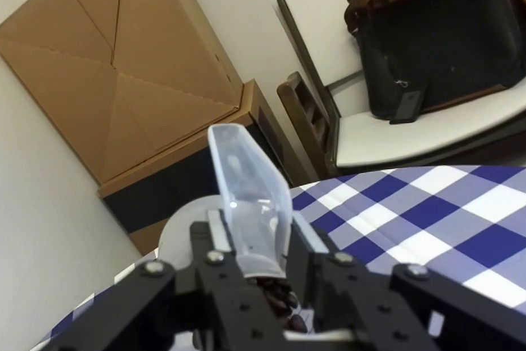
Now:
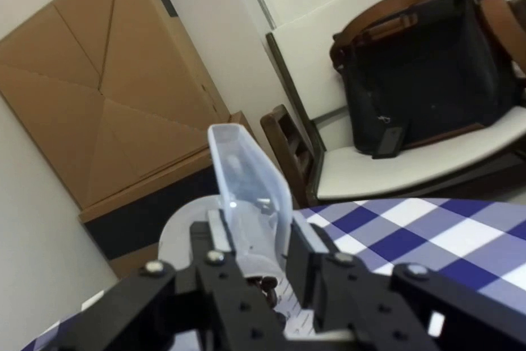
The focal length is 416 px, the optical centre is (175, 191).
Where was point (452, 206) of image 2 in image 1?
[483, 172]
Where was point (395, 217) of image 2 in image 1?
[426, 185]
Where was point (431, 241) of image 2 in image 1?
[464, 208]
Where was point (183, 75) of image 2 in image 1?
[197, 45]
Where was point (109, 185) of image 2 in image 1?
[125, 159]
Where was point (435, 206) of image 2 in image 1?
[466, 173]
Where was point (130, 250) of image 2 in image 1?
[150, 223]
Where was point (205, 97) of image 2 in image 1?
[219, 68]
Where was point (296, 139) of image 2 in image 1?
[312, 106]
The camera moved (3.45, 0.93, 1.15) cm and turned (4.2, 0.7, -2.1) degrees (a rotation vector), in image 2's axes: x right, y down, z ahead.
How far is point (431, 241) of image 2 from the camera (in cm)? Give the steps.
Same point in image 1: (464, 208)
Lens distortion: small
Without the rotation = (464, 208) rotated by (-4.2, -0.7, 2.1) degrees = (457, 249)
Disparity in x = 457 - 431 = 26 px
Pixels from centre = 457 - 175 = 282 px
Depth = (focal length × move right - pixels from centre × move ahead) / disparity = (416 × 3.45 - 282 × 1.15) / 26 = (1435.2 - 324.3) / 26 = 1110.9 / 26 = 42.7 cm
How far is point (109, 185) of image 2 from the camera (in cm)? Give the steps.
Same point in image 1: (125, 159)
Lens distortion: small
Without the rotation = (125, 159) rotated by (-4.2, -0.7, 2.1) degrees = (121, 188)
Disparity in x = 121 - 109 = 12 px
Pixels from centre = 121 - 175 = -54 px
Depth = (focal length × move right - pixels from centre × move ahead) / disparity = (416 × 3.45 - (-54) × 1.15) / 12 = (1435.2 - (-62.1)) / 12 = 1497.3 / 12 = 124.8 cm
